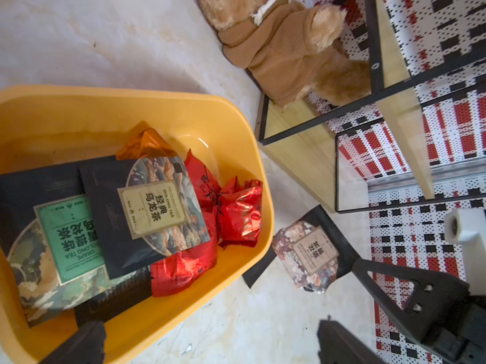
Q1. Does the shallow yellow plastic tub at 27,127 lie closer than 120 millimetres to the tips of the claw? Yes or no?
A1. No.

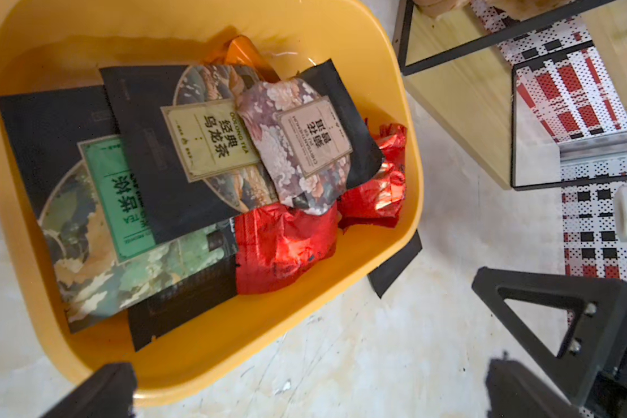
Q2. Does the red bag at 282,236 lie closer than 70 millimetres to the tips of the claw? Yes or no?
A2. No.

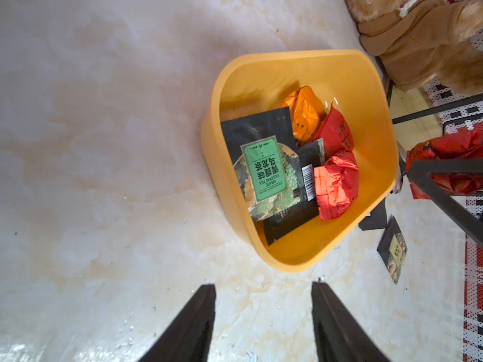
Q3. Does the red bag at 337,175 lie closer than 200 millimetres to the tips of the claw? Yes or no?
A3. Yes.

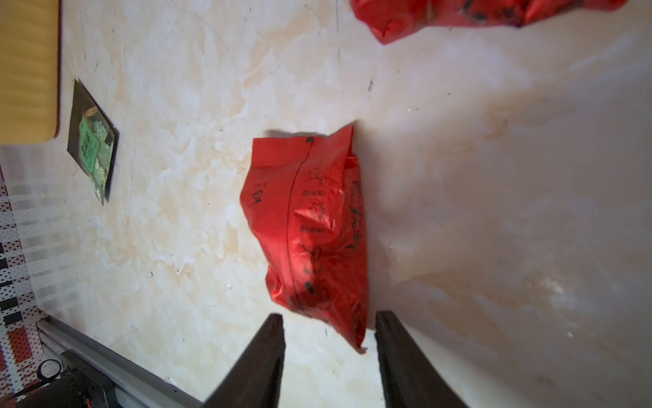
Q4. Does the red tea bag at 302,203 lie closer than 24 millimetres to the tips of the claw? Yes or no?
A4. No.

